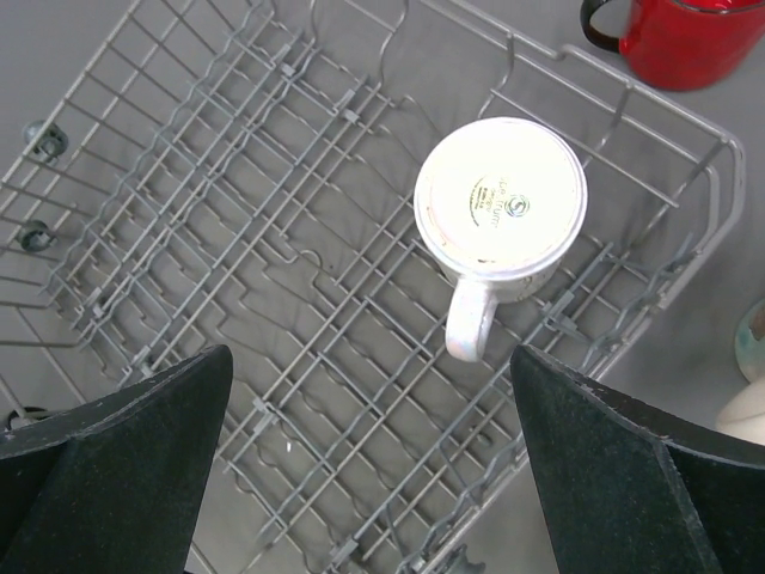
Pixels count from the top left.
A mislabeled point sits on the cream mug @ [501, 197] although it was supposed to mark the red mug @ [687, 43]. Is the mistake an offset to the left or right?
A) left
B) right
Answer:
A
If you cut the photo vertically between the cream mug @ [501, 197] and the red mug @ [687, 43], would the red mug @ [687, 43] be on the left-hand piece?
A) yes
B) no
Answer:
B
